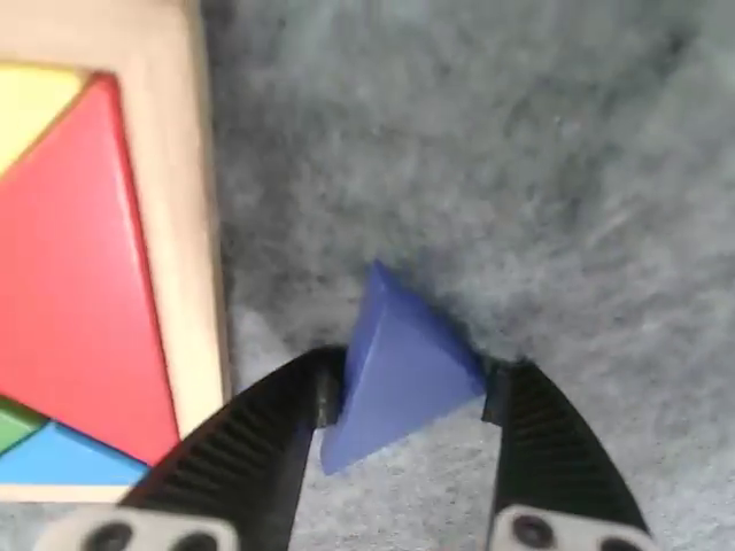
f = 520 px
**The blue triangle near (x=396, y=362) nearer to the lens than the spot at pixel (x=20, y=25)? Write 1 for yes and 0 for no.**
0

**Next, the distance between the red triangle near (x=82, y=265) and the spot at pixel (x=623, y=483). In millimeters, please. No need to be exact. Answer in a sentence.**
Measured point to point, the red triangle near (x=82, y=265) and the spot at pixel (x=623, y=483) are 95 millimetres apart.

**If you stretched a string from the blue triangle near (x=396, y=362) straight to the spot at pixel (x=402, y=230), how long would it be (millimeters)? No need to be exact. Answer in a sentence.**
The blue triangle near (x=396, y=362) and the spot at pixel (x=402, y=230) are 28 millimetres apart.

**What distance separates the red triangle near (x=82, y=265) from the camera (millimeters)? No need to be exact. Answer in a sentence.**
The scene depth at the red triangle near (x=82, y=265) is 88 millimetres.

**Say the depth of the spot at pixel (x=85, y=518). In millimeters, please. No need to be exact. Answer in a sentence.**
The spot at pixel (x=85, y=518) is at a depth of 72 millimetres.

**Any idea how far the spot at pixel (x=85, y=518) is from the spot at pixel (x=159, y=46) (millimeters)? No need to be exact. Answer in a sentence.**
A straight line from the spot at pixel (x=85, y=518) to the spot at pixel (x=159, y=46) would be 64 millimetres long.

